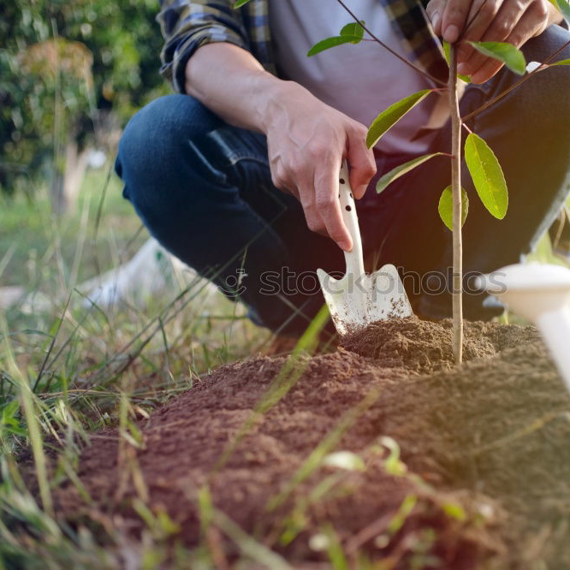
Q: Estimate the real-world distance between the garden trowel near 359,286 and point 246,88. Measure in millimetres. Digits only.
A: 275
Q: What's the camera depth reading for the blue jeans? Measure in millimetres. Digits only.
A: 1182
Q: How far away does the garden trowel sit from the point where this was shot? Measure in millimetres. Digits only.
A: 902
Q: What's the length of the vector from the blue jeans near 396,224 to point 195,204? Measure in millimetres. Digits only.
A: 297
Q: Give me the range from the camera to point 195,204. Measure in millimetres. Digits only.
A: 1075
